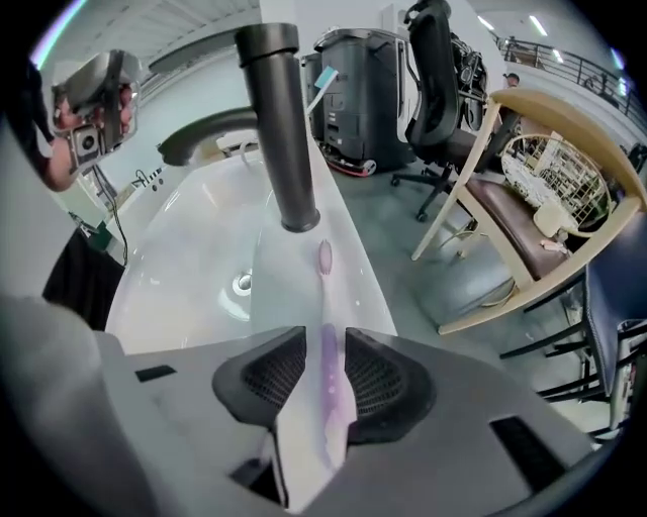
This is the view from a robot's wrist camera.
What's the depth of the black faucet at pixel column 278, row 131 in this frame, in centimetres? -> 9.5
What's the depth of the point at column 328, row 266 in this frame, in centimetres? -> 13.5
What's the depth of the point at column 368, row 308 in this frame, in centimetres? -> 11.5
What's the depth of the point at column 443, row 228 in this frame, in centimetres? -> 78.3
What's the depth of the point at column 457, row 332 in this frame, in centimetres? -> 46.7
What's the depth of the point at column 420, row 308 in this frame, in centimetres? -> 54.7
